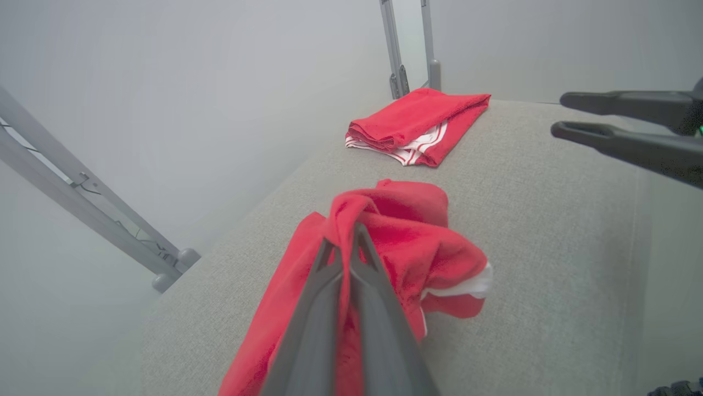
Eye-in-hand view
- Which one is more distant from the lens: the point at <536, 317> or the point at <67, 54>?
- The point at <67, 54>
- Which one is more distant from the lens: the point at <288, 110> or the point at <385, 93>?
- The point at <385, 93>
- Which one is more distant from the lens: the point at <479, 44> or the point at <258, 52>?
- The point at <479, 44>
